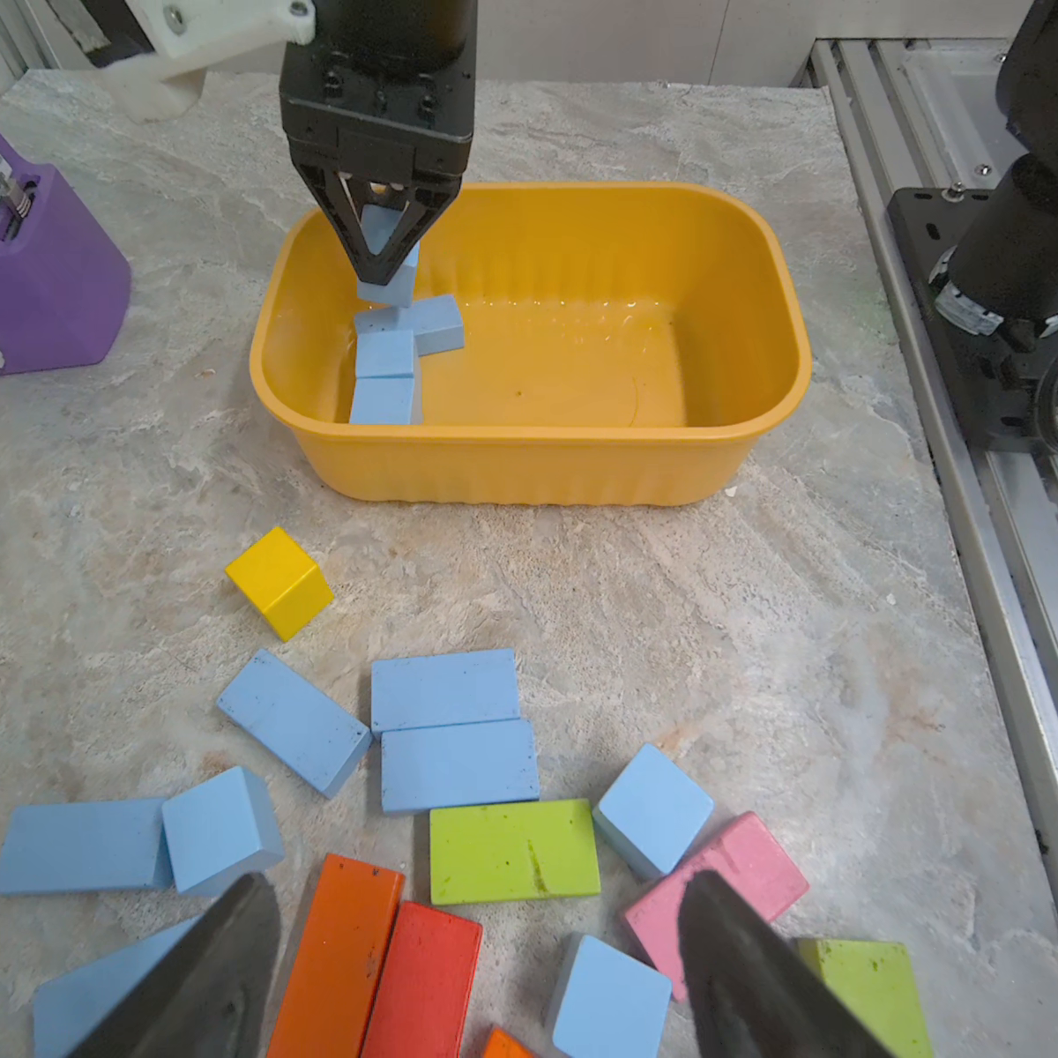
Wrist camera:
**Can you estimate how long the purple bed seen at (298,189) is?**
Not in frame.

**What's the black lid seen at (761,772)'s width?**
Black lid not found.

**Point to the tub, then give the depth in millimetres.**
(530,439), 228 mm

